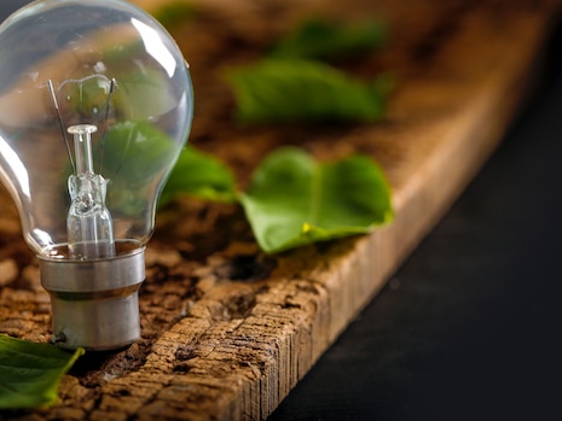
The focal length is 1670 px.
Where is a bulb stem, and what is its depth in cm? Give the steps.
Location: (87, 203)
Edge pixels: (81, 124), (93, 258)
Size in pixels = sqrt((93 - 81)**2 + (258 - 124)**2) = 135 px
True size ~ 3.4 cm
Depth = focal length * true size / size in pixels = 1670 * 3.4 / 135 = 42.1 cm
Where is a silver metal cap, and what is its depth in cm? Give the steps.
Location: (96, 298)
Edge pixels: (56, 344), (142, 244)
Size in pixels = sqrt((142 - 56)**2 + (344 - 244)**2) = 132 px
True size ~ 3.3 cm
Depth = focal length * true size / size in pixels = 1670 * 3.3 / 132 = 41.8 cm
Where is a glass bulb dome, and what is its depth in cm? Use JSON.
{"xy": [71, 93], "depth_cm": 41.8}
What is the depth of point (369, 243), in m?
0.48
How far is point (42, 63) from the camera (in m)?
0.42
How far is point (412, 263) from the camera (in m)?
0.52
